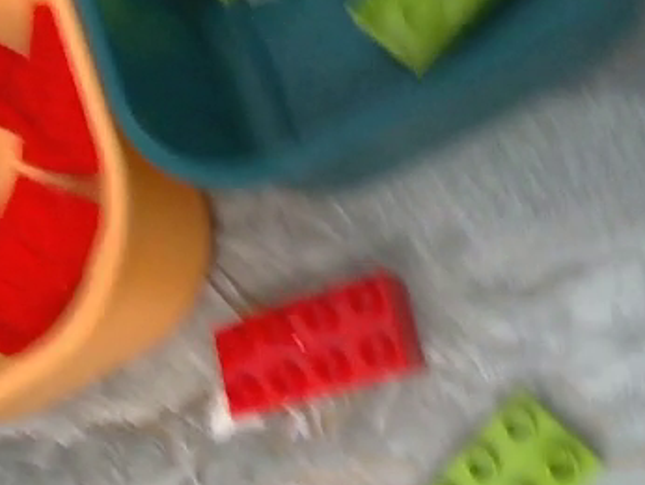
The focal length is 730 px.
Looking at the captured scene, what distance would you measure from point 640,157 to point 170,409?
0.18m

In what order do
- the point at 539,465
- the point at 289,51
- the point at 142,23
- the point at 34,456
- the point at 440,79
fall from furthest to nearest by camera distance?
the point at 34,456
the point at 289,51
the point at 142,23
the point at 539,465
the point at 440,79

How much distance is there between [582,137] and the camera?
0.22 metres

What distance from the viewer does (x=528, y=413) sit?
0.20 metres

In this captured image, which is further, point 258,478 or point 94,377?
point 94,377

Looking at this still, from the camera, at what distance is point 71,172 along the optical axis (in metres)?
0.28

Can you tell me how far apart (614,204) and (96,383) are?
200 millimetres

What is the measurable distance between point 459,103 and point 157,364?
150mm

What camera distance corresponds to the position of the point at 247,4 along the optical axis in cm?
27.7

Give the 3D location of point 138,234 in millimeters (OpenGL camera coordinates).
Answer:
(-54, 2, -216)

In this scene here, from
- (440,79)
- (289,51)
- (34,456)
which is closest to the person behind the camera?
(440,79)

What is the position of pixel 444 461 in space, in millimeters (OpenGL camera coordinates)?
(38, -68, -220)

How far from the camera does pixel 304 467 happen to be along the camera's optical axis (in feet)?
0.79

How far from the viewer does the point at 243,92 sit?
26.8 cm

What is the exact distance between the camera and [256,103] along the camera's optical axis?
26.6 centimetres

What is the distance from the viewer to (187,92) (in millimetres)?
244

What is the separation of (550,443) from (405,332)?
5.3 centimetres

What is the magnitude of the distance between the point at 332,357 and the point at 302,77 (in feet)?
0.33

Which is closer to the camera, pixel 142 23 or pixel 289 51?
pixel 142 23

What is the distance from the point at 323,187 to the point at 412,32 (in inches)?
2.17

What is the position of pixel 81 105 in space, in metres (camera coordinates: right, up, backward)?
(-0.088, 0.049, -0.276)

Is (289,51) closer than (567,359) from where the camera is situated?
No

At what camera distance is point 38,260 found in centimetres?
27.3
